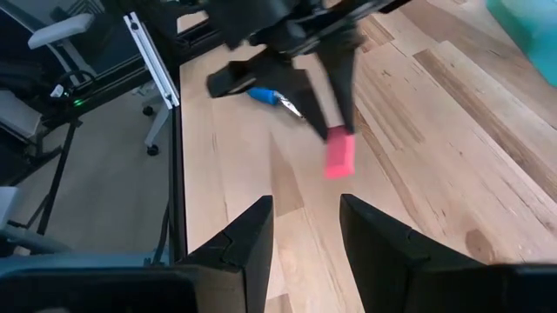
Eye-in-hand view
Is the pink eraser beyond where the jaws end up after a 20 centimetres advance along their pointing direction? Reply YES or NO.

NO.

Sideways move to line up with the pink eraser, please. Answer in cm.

right: 3.6

